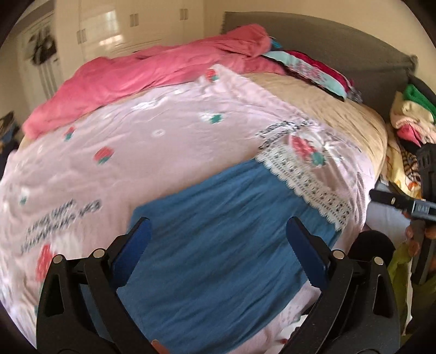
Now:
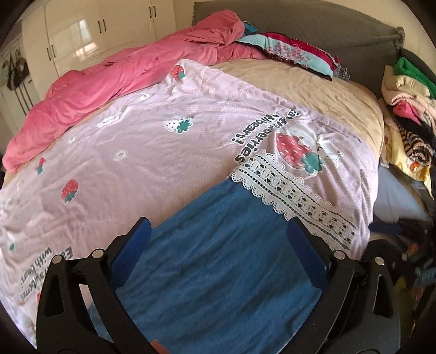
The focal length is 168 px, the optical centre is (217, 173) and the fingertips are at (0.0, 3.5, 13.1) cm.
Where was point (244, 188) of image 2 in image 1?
[264, 166]
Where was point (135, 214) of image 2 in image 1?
[172, 177]
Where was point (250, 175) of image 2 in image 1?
[269, 158]
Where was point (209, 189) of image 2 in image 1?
[239, 163]
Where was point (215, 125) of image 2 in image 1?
[242, 121]
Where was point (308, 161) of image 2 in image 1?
[314, 157]
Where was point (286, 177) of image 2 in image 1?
[297, 163]
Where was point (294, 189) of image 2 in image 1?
[303, 172]
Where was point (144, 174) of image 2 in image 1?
[181, 149]
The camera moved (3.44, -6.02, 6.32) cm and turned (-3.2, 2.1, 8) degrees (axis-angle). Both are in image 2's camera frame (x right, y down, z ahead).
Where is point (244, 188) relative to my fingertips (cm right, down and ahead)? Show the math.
In image 1: (264, 166)
Lens distortion: small
Without the rotation = (264, 166) rotated by (3.2, -2.1, -8) degrees = (256, 151)
Parallax in y = 151 - 188 = -37 px
Pixels from centre = 151 - 173 = -22 px
Depth = (focal length * move down - pixels from centre * move ahead) / parallax = (168 * (-6.02) - (-22) * 6.32) / (-37) = (-1011.36 - (-139.04)) / (-37) = -872.32 / (-37) = 23.6 cm
Right of the camera = (x - centre x) * depth / focal length = (244 - 217) * 23.6 / 168 = 3.8 cm
Down from the camera = (y - centre y) * depth / focal length = (188 - 173) * 23.6 / 168 = 2.1 cm
Offset = (right, down, depth) - fingertips = (3.8, 2.1, 23.6) - (0.0, 3.5, 13.1) = (3.8, -1.4, 10.5) cm
Between the fingers? no
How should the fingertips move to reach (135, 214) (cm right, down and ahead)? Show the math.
In image 1: (172, 177)
Lens distortion: too large to triangulate
Estimated depth ~ 23.1 cm
Right of the camera ~ -12.6 cm
Down from the camera ~ 6.4 cm
Offset = (right, down, depth) - fingertips = (-12.6, 6.4, 23.1) - (0.0, 3.5, 13.1) = (-12.6, 2.9, 10.0) cm
Between the fingers? no
